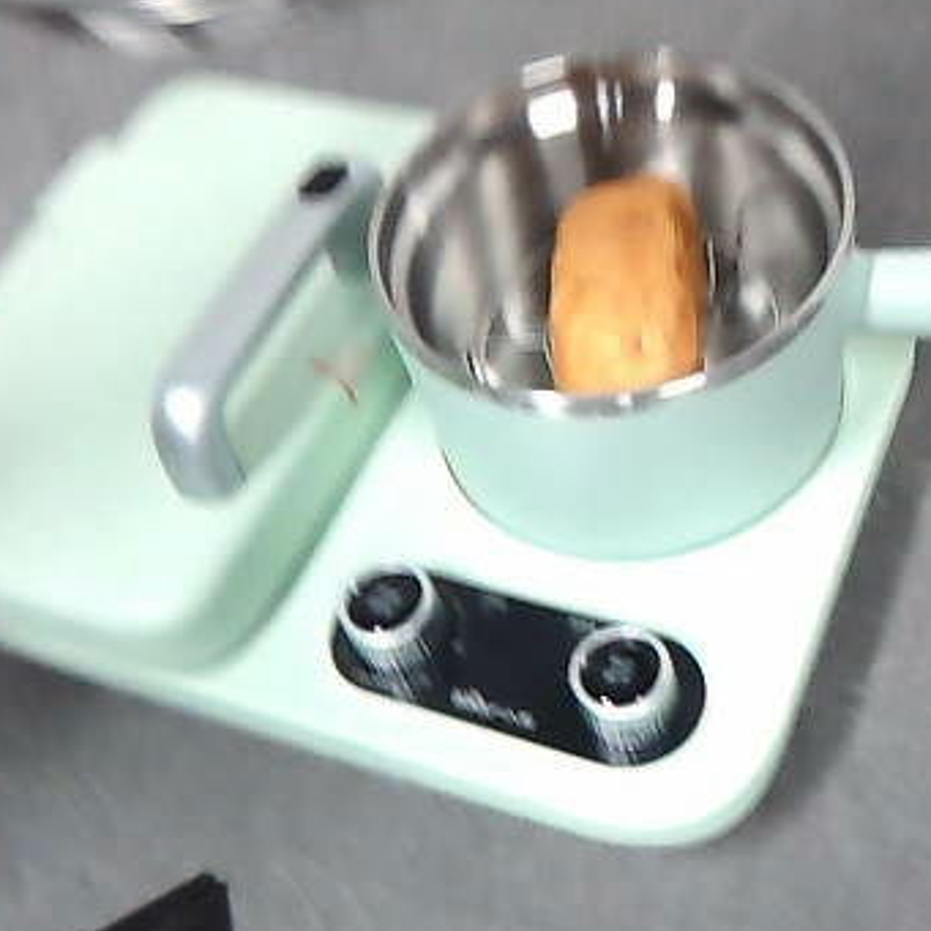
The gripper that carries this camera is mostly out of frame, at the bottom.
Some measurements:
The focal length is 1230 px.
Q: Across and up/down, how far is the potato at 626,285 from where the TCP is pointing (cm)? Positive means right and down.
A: (-0.5, -3.0)
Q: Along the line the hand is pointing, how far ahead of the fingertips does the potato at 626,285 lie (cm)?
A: 29.0
